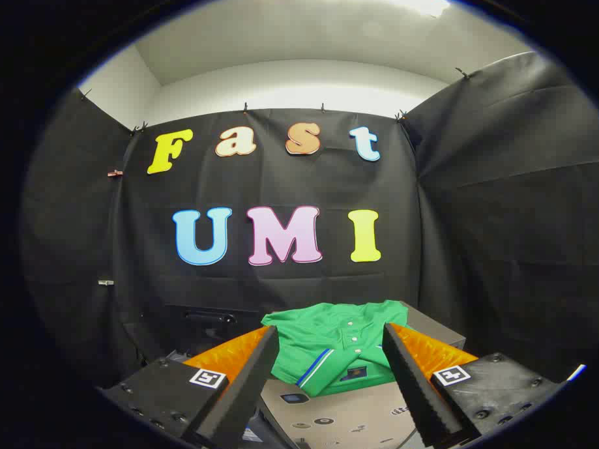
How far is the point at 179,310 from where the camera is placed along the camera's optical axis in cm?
56.9

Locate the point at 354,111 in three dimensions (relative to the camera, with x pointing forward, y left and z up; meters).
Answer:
(1.255, -0.341, 0.907)

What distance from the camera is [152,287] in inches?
34.93

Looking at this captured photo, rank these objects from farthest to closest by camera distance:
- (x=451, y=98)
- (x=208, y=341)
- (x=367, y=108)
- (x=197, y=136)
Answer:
1. (x=367, y=108)
2. (x=197, y=136)
3. (x=451, y=98)
4. (x=208, y=341)

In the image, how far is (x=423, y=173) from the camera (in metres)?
1.014

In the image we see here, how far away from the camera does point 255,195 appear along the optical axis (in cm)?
106.4

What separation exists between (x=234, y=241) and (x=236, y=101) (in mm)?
1111

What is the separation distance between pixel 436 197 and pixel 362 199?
0.399 meters

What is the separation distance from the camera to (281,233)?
1.034m

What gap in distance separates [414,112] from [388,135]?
26.7 cm

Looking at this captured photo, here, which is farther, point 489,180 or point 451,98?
point 451,98

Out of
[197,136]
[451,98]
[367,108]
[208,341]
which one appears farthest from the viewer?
[367,108]

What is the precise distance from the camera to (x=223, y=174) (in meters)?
1.073

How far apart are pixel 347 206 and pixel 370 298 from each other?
57.0 centimetres

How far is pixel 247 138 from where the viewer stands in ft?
3.737

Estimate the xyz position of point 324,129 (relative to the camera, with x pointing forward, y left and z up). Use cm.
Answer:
(120.2, -13.5, 68.1)

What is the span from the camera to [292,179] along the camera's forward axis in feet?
3.629

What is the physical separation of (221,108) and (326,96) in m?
0.737

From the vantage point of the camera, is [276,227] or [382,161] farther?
[382,161]

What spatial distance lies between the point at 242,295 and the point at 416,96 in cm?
201.6

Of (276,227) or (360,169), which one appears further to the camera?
(360,169)

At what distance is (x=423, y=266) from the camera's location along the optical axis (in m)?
0.963

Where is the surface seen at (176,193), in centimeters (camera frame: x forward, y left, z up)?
(101.8, 67.4, 19.8)
